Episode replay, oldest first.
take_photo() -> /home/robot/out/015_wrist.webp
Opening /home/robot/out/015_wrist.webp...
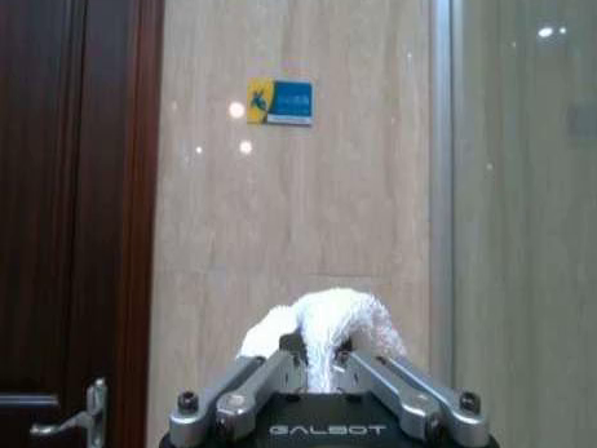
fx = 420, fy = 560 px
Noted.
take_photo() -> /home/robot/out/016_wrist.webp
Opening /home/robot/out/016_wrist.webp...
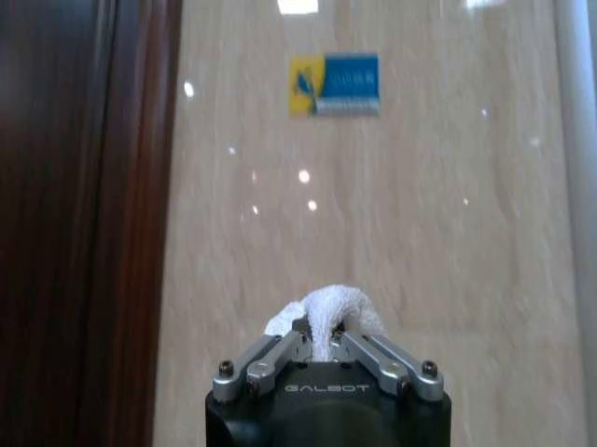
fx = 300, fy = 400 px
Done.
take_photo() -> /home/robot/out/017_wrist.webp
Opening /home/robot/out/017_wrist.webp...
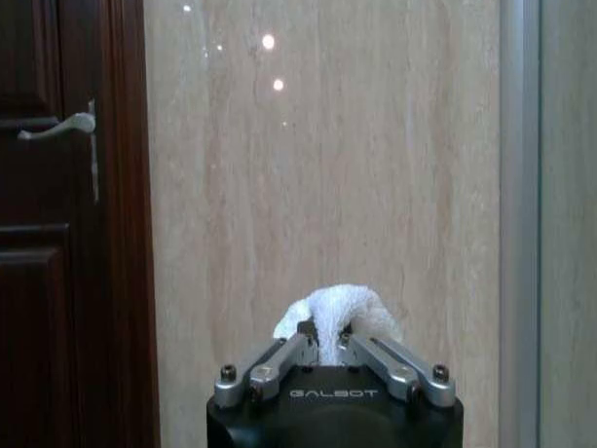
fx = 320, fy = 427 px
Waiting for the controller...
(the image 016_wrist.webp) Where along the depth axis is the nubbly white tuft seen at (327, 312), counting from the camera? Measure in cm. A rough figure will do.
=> 18
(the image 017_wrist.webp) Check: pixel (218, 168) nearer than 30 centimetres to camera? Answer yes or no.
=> no
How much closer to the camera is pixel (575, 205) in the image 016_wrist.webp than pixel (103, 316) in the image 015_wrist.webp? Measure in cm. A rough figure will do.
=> 46
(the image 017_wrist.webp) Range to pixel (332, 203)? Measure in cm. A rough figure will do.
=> 43
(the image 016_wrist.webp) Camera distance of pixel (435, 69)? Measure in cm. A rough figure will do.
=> 38
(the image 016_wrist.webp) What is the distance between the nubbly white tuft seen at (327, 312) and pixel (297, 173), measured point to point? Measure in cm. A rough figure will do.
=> 23
